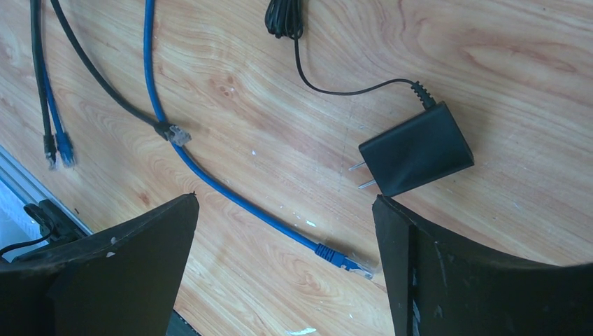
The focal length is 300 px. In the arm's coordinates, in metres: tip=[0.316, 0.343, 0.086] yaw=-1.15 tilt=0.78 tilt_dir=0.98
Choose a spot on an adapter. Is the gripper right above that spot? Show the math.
Adapter: at (419, 152)
Going straight down, the gripper lands at: (332, 171)
Error right in the picture ≈ 0.058 m
Error up in the picture ≈ 0.024 m
Picture right, in the arm's axes = (cos(yaw), sin(yaw)) = (cos(-1.15), sin(-1.15)) = (0.408, -0.913)
Picture up, in the arm's axes = (-sin(yaw), cos(yaw)) = (0.913, 0.408)
Move = error right × picture right + error up × picture up = 0.058 × (0.408, -0.913) + 0.024 × (0.913, 0.408) = (0.046, -0.043) m
Target = tip + move = (0.316, 0.343) + (0.046, -0.043) = (0.362, 0.300) m
Distance to move = √(0.046² + (-0.043)²) = 0.063 m
Lined up (within 0.02 m)? 0.063 ≥ 0.02, so no
